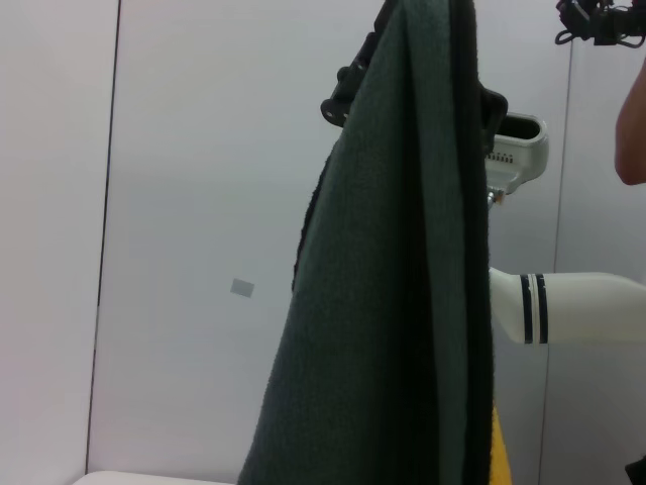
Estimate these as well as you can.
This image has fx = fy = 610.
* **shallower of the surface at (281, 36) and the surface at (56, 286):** surface at (56, 286)
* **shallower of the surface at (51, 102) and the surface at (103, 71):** surface at (51, 102)
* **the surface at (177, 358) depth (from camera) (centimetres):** 85.2
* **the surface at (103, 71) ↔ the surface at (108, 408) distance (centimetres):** 45.1
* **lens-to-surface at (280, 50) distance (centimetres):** 85.0
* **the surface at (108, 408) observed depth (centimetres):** 84.5
